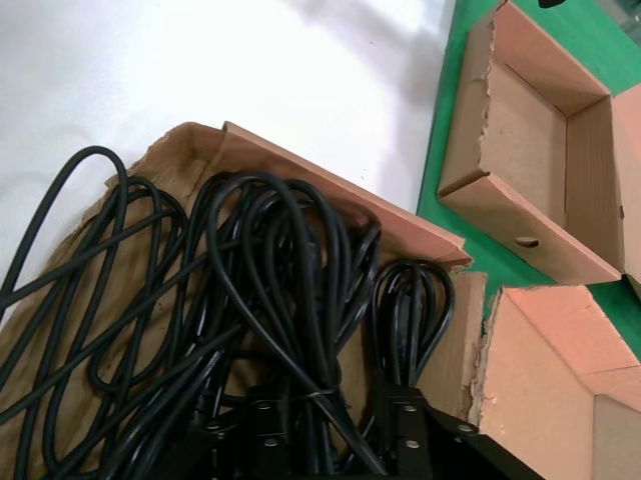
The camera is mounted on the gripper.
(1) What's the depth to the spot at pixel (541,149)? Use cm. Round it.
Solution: Approximately 44 centimetres.
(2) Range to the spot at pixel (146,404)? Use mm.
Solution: Approximately 178 millimetres.
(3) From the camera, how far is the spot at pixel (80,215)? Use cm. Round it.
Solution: Approximately 22 centimetres.
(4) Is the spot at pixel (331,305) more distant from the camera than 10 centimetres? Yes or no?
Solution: Yes.
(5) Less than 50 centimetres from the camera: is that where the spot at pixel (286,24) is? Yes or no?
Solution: Yes.
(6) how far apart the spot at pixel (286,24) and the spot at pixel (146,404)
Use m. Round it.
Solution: Approximately 0.31 metres.
